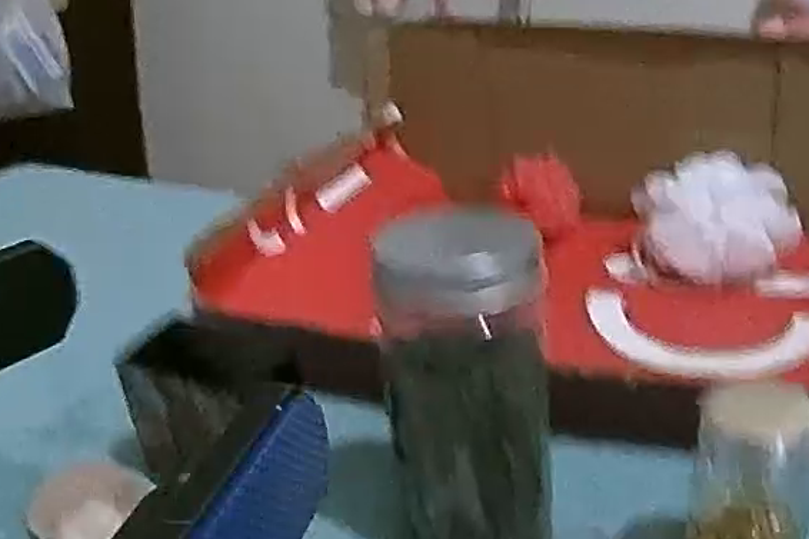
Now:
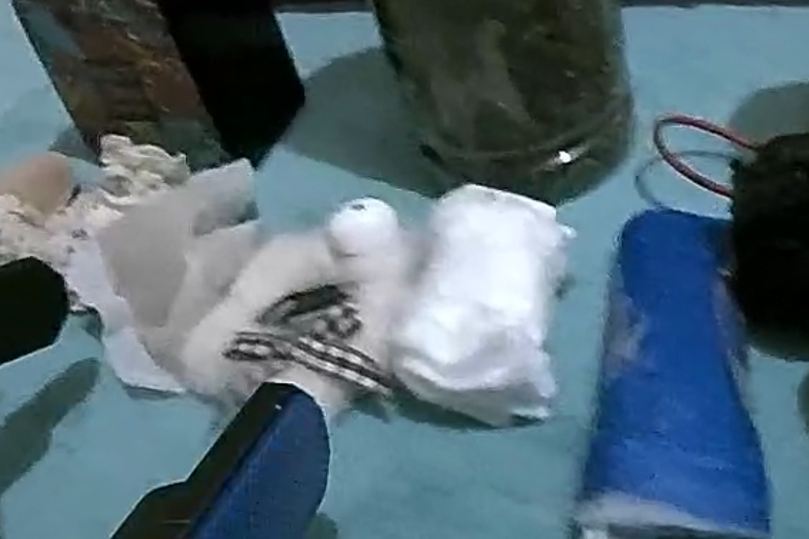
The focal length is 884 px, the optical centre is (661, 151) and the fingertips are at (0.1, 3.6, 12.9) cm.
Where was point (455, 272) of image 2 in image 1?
out of view
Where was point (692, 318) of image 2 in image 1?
out of view
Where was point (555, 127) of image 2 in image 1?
[501, 532]
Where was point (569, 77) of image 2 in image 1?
[515, 509]
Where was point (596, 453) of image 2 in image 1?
out of view
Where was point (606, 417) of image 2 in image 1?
out of view
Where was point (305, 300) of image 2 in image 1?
out of view
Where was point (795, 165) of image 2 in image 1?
out of view
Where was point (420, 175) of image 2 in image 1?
out of view
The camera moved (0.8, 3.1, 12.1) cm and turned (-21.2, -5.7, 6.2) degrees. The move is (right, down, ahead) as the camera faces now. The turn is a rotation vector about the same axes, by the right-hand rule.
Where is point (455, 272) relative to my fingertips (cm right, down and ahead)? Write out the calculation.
Match in image 1: out of view, so can't triangulate
Estimated depth ≈ 15.7 cm
Right of the camera ≈ -3.8 cm
Down from the camera ≈ 2.2 cm
From the fingertips = (right, down, depth) − fingertips = (-3.8, 2.2, 15.7) − (0.1, 3.6, 12.9) = (-3.9, -1.4, 2.8) cm
Would closing now pinch that exact spot? no
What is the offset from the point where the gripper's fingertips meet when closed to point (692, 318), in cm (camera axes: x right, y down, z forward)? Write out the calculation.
Match in image 1: out of view, so can't triangulate
Estimated depth ≈ 15.0 cm
Right of the camera = (x − centre x) × depth / focal length = (692 − 661) × 15.0 / 884 = 0.5 cm
Down from the camera = (y − centre y) × depth / focal length = (318 − 151) × 15.0 / 884 = 2.8 cm
From the fingertips = (right, down, depth) − fingertips = (0.5, 2.8, 15.0) − (0.1, 3.6, 12.9) = (0.4, -0.8, 2.1) cm
Would closing now pinch that exact spot? no
